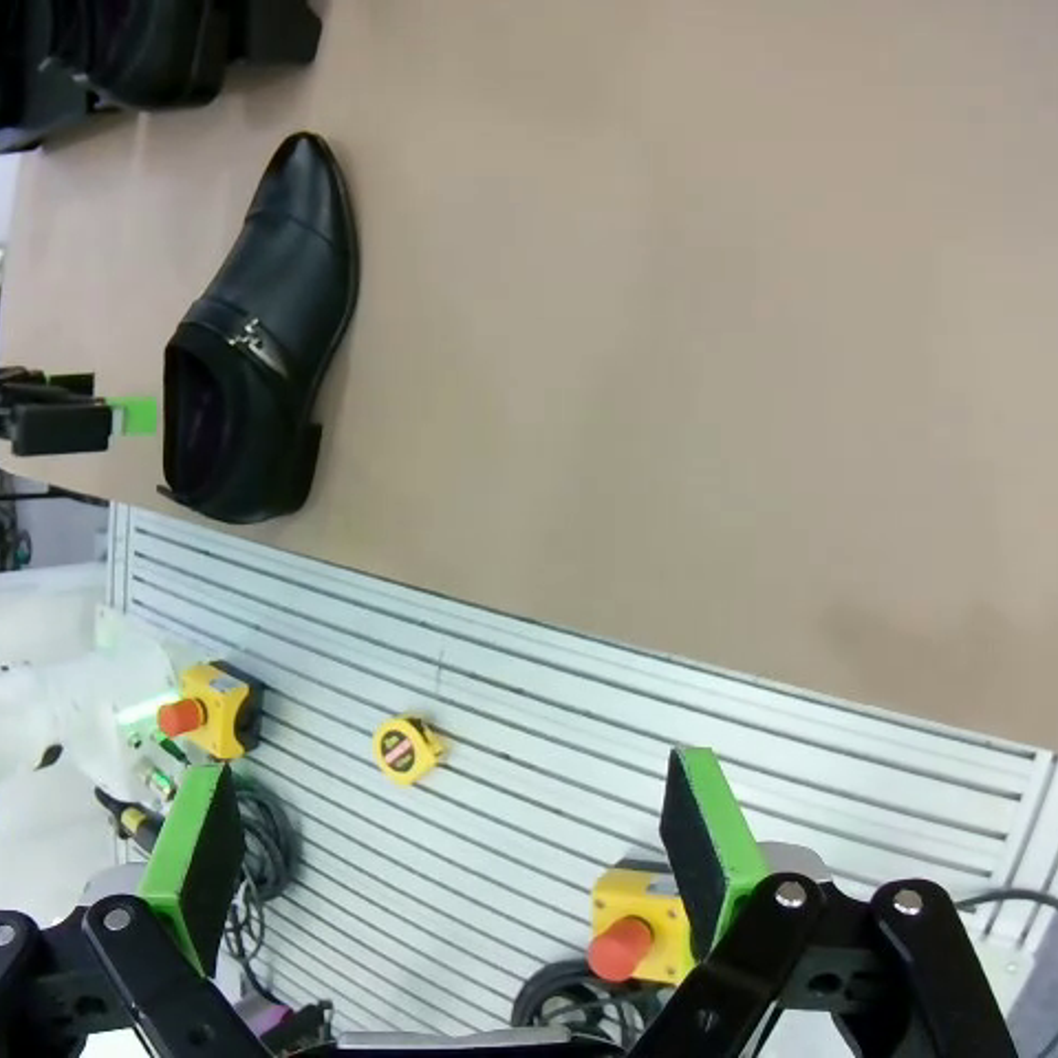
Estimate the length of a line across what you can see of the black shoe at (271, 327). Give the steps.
Real size ≈ 10.2 cm
Edges: (189, 308), (337, 344)
Apparent size = √((337 − 189)² + (344 − 308)²) = 152 px
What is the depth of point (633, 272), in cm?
41.3
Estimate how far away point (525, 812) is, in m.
0.65
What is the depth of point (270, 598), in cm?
80.6
